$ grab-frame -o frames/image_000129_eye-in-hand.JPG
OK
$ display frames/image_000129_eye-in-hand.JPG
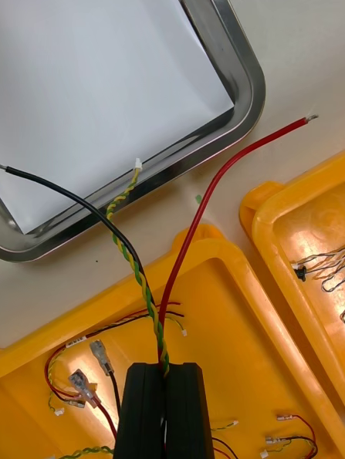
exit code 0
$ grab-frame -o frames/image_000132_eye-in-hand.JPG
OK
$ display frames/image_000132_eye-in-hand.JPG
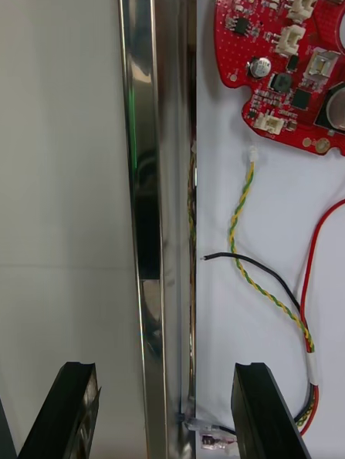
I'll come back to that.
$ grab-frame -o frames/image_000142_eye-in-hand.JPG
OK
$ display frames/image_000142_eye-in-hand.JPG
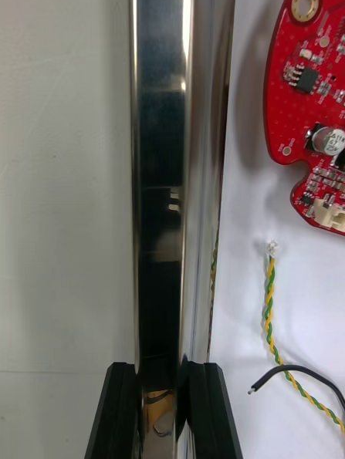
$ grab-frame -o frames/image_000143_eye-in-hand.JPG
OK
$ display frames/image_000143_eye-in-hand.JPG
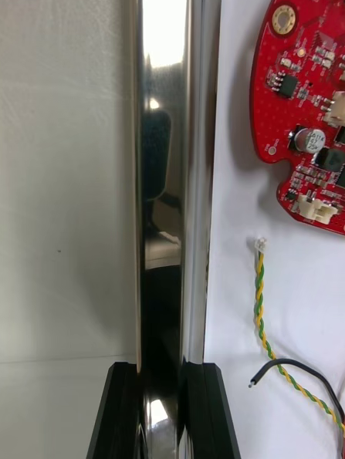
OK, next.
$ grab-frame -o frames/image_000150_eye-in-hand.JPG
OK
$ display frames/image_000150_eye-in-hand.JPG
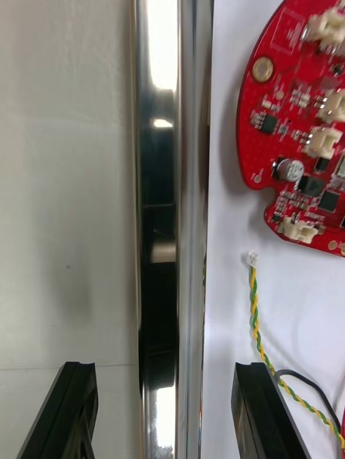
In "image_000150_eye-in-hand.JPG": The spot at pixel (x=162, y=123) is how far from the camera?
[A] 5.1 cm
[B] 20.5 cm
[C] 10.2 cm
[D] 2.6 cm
[C]
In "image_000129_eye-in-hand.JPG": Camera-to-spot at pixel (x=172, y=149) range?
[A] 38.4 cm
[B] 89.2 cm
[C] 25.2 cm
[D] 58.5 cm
[C]
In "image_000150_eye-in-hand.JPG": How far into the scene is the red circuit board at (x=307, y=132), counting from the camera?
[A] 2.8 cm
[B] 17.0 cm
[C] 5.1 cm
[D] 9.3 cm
[D]
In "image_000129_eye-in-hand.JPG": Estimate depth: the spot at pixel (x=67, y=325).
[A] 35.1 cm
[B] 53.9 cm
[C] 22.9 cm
[C]
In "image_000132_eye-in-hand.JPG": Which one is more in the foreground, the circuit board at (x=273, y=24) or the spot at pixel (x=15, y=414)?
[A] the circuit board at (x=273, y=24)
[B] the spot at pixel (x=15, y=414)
[A]
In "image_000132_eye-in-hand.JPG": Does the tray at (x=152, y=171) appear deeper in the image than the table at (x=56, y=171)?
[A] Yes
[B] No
[B]
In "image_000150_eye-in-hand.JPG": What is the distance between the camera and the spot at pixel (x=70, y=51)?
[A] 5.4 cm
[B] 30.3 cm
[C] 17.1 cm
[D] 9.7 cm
[D]
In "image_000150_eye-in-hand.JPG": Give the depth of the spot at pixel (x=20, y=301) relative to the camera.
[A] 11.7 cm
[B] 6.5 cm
[A]
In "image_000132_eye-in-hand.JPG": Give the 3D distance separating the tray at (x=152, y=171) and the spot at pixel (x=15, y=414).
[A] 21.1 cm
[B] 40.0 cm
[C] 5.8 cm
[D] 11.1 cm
[A]
